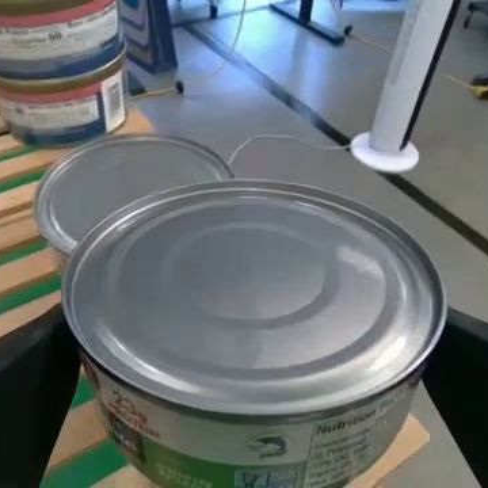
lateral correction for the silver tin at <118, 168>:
Left.
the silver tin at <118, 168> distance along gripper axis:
3.7 inches.
